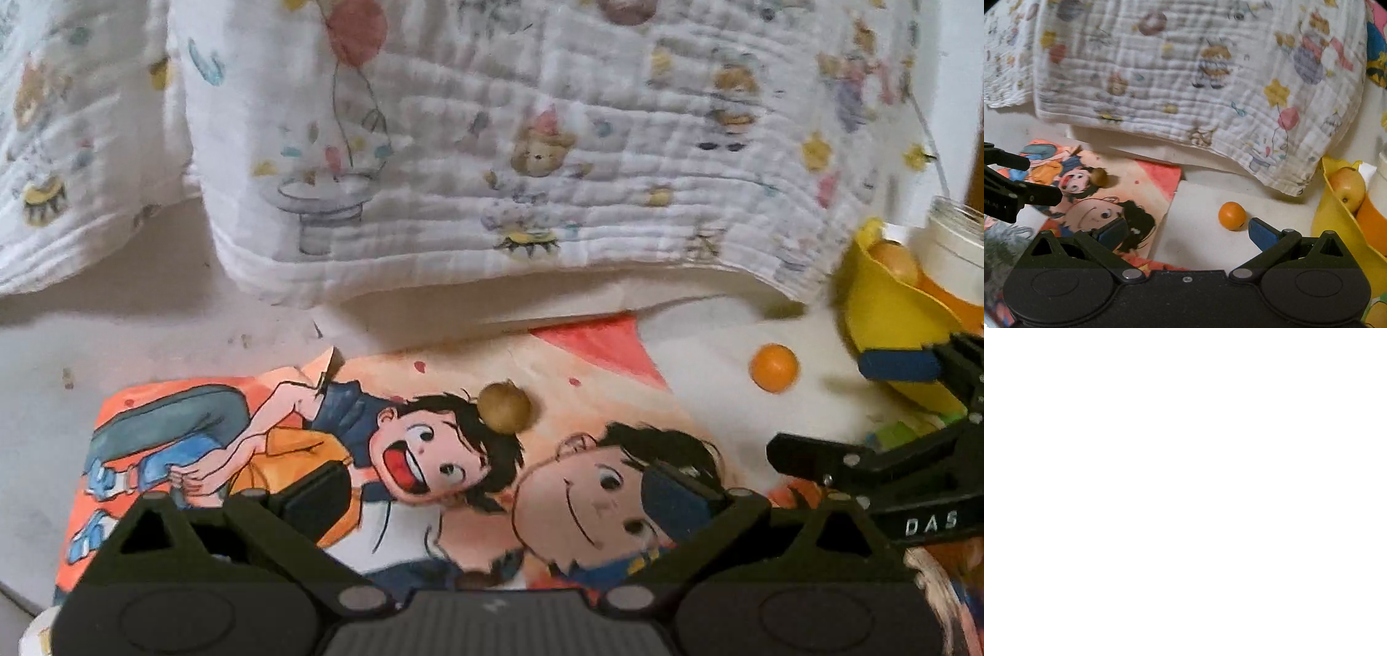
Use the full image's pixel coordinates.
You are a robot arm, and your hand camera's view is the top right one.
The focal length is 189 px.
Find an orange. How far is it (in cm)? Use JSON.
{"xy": [1232, 215], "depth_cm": 21.0}
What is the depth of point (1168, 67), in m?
0.192
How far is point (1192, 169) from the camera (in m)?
0.286
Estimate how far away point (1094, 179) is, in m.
0.250
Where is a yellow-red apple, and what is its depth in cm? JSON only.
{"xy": [1349, 187], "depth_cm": 15.0}
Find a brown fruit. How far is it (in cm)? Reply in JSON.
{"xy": [1099, 176], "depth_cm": 25.1}
